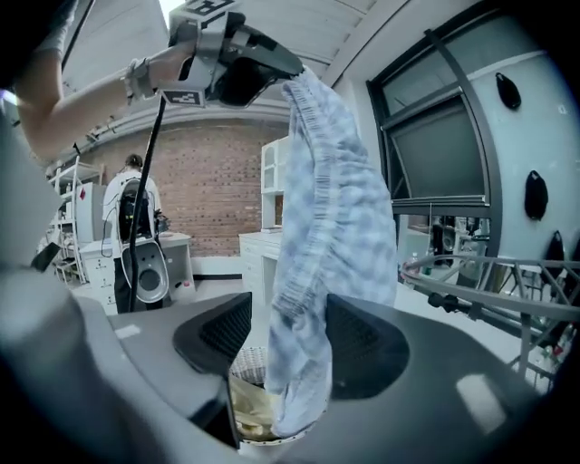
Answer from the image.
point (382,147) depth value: 1.07 meters.
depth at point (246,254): 1.44 meters.
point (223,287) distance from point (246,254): 0.70 meters.
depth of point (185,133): 1.59 meters.
